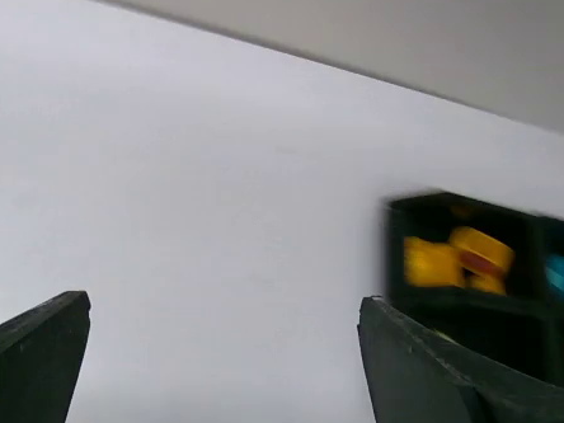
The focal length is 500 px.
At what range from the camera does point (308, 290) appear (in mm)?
558

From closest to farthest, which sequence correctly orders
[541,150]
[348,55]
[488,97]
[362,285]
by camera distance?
[362,285]
[348,55]
[488,97]
[541,150]

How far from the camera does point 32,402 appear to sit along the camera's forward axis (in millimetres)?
104

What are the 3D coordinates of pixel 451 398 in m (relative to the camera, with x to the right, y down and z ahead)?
(0.028, 0.031, 0.084)

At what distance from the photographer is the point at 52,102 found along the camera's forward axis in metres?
0.521

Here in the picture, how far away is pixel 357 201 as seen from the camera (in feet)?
2.073

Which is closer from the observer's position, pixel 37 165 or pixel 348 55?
pixel 37 165

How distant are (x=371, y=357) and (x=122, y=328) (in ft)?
1.243

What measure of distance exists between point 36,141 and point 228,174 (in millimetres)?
206

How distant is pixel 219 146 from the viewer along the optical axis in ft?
1.908

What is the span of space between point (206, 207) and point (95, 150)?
0.131 metres

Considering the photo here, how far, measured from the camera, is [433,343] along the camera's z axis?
4.10 inches

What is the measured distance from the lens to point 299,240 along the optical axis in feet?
1.894

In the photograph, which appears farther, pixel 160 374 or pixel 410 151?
pixel 410 151

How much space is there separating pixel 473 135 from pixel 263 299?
0.428 metres

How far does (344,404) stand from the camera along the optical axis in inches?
20.64

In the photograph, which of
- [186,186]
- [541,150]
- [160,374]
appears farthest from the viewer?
[541,150]

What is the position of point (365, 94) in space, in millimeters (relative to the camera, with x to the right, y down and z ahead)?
(112, -158, 705)

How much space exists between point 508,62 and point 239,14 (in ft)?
1.173

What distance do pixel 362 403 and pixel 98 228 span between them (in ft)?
1.099

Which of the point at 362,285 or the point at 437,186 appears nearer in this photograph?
the point at 362,285

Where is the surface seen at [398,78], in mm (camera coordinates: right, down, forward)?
(160, -184, 722)

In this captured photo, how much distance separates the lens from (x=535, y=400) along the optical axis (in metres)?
0.073
